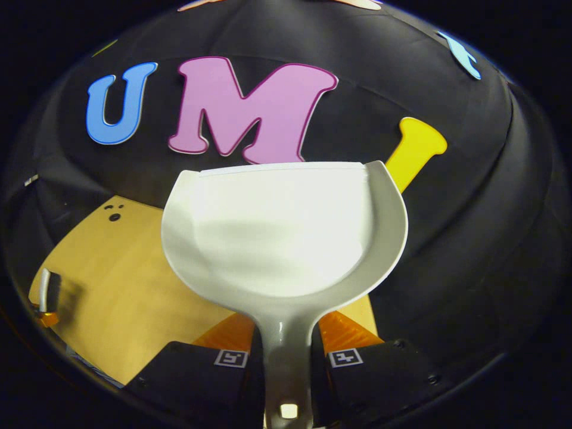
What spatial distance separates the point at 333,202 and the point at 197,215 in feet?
0.42

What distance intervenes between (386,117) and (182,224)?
0.50 m

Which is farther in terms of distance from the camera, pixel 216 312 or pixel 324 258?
pixel 216 312

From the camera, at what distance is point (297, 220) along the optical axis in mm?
163

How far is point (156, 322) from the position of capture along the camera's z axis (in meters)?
0.29

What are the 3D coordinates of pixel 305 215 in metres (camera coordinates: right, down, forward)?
(0.017, 0.001, 0.164)

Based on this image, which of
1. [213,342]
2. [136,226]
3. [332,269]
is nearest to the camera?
[213,342]

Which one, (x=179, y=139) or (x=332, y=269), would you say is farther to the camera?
(x=179, y=139)

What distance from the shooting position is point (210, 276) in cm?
13.9

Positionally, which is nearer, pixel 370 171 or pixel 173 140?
pixel 370 171

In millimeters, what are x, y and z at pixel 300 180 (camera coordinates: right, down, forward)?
(13, -36, 175)

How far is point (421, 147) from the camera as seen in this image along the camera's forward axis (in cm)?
41.4

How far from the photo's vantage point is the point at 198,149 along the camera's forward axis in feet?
1.45

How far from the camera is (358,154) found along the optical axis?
45.2 cm

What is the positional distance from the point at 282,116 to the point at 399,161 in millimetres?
347

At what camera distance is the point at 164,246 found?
0.402 feet

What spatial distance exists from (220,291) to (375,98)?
518 mm

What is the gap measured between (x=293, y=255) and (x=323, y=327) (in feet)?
0.23

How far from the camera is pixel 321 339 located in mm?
83

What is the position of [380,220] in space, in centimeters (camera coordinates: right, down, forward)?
(8.5, 0.6, 15.7)

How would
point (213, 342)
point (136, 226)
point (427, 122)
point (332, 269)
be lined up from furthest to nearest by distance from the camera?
point (136, 226), point (427, 122), point (332, 269), point (213, 342)

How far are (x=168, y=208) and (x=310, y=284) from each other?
0.14 m

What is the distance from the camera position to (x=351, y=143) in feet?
1.43
